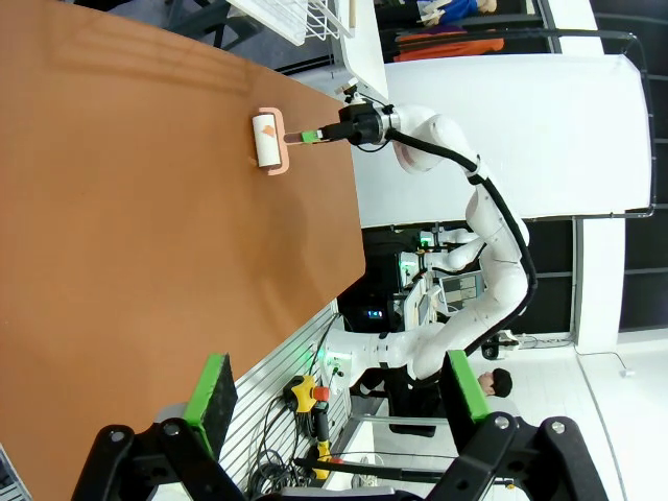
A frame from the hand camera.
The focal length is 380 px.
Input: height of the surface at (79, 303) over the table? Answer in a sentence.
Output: It's 0.0 centimeters up.
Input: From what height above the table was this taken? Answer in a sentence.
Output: The camera is at 39.7 centimeters.
